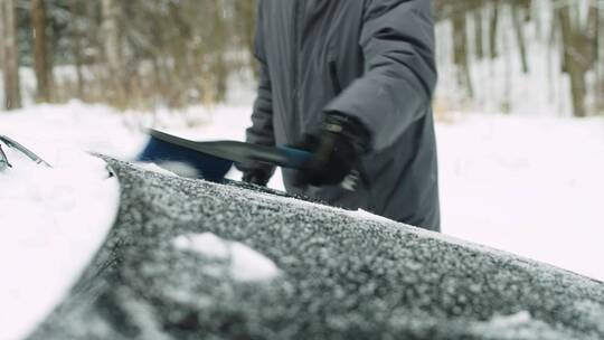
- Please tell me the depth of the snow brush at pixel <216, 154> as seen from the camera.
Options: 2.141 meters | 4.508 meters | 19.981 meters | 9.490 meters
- 2.141 meters
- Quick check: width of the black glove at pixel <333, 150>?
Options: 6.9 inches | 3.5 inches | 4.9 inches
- 4.9 inches
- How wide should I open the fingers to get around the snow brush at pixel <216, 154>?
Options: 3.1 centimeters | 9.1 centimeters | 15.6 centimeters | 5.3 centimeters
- 9.1 centimeters
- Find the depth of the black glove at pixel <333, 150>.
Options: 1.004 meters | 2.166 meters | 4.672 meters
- 2.166 meters
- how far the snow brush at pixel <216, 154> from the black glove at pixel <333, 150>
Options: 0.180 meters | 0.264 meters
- 0.264 meters
